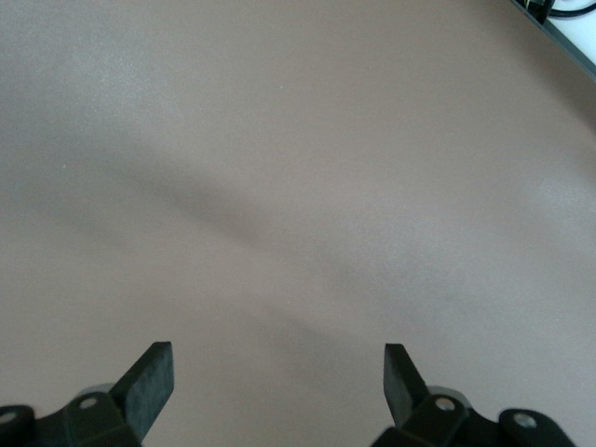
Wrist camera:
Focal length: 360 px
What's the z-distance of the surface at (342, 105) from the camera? Roughly 26.8 cm
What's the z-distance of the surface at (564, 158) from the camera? Roughly 29.8 cm
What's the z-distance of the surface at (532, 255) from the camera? Roughly 31.0 cm
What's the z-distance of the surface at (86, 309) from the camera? Roughly 27.0 cm
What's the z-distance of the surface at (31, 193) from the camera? Roughly 25.2 cm
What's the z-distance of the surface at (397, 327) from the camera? Roughly 30.6 cm
